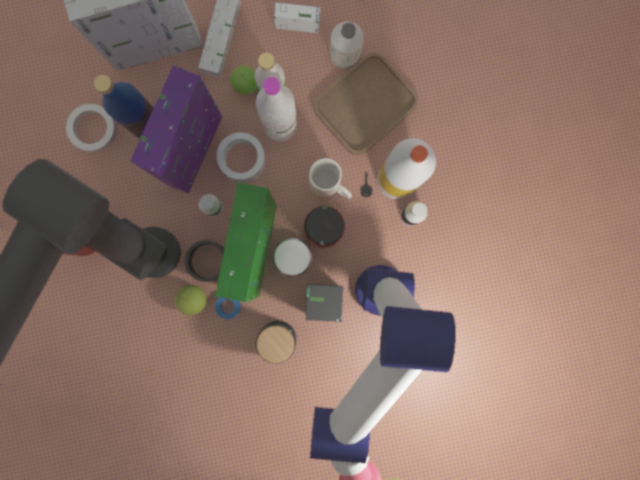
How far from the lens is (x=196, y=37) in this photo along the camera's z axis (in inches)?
54.57

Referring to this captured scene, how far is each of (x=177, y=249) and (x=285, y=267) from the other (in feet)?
0.787

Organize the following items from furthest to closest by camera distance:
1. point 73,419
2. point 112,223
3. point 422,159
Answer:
point 73,419
point 422,159
point 112,223

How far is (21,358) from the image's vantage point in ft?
4.589

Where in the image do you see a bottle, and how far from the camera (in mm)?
(276, 110), 1219 mm

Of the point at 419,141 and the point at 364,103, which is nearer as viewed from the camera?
the point at 419,141

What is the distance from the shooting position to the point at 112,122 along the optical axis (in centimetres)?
140.7

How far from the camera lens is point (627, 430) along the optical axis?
4.621 feet

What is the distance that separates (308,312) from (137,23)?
2.157ft

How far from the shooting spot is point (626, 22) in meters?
1.462

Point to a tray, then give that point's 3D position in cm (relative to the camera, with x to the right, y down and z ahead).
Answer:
(365, 103), at (10.4, -31.1, 143.9)

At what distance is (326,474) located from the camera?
1.394 meters

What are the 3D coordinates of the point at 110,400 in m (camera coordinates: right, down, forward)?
(-0.463, 0.355, 1.396)

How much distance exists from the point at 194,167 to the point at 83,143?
26.0 centimetres

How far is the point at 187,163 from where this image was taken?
4.285 ft

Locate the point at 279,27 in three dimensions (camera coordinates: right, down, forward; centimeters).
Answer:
(-9.2, -48.4, 144.0)

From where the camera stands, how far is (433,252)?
4.675ft

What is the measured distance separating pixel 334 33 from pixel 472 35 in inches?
13.47

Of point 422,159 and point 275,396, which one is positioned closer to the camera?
point 422,159
